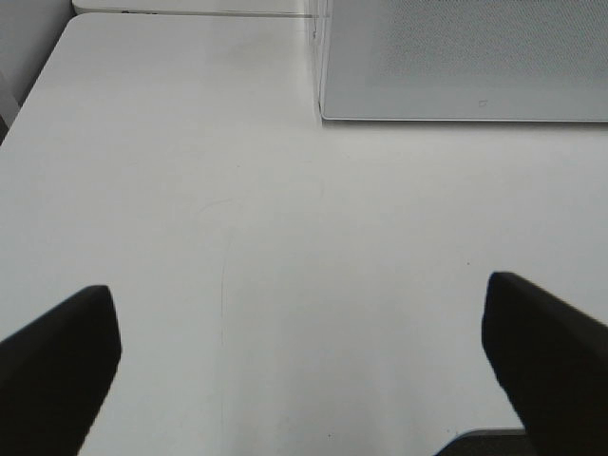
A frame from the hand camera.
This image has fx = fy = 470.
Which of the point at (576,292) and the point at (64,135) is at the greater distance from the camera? point at (64,135)
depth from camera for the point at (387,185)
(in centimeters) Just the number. 48.6
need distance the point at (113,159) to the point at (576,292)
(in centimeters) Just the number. 46.6
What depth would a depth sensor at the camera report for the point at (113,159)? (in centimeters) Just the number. 50.3
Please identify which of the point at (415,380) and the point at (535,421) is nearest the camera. point at (535,421)
